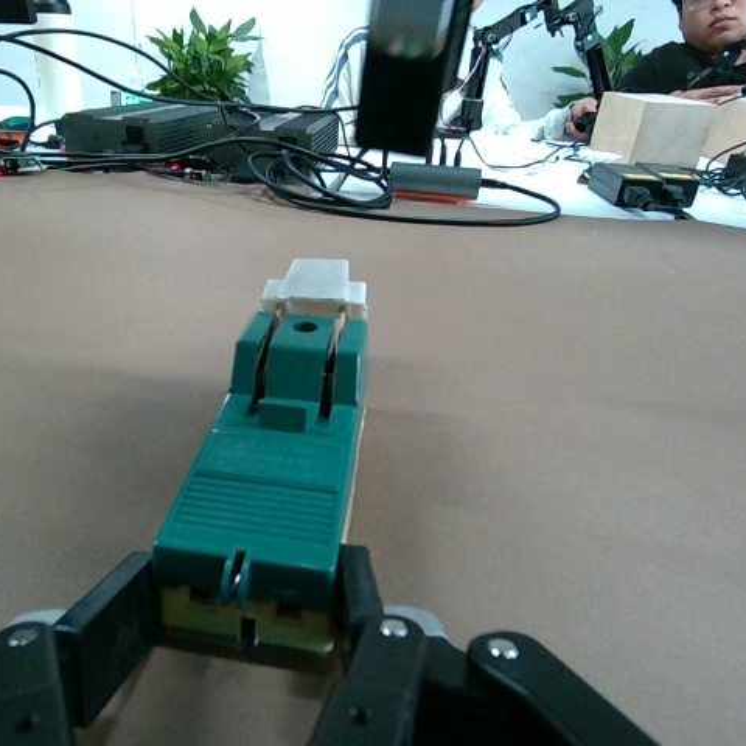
Query: For the load switch at (272, 467), is its width over 20 mm?
Result: Yes
Query: How far off is the load switch at (272, 467) from whoever took this picture? Use mm.
Result: Around 163 mm
